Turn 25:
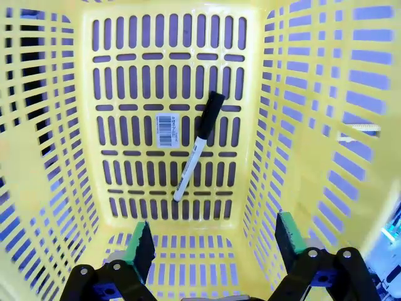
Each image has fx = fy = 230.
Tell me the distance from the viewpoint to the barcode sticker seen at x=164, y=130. Approximately 24.2 cm.
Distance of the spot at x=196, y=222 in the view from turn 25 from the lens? 29.6 cm or so.
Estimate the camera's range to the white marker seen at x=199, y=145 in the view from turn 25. Estimated at 23.9 cm.
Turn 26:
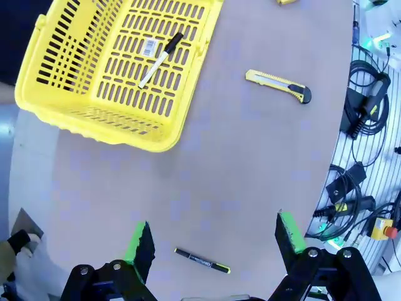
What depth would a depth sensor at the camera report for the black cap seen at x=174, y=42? Estimated at 40.2 cm.
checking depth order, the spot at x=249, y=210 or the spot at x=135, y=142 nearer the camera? the spot at x=135, y=142
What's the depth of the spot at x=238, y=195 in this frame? 44.6 cm, roughly.
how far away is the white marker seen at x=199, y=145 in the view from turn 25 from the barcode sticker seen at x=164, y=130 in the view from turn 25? 4.1 cm
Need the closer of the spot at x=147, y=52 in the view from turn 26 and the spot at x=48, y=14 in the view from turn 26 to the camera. That would be the spot at x=48, y=14 in the view from turn 26.
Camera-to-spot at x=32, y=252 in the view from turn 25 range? Roughly 14.4 cm.
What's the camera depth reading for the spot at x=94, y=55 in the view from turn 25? 20.5 cm.
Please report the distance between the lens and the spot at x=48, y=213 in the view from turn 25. Maybe 17.1 cm.
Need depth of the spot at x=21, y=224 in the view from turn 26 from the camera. I'd say 138.8 cm.
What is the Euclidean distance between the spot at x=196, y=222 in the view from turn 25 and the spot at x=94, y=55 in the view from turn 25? Roughly 24.1 cm.
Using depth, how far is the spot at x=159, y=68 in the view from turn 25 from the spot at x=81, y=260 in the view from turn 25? approx 23.2 cm
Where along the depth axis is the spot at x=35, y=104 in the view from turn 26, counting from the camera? 25.0 cm or so.
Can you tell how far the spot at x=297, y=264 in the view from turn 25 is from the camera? About 8.5 cm.
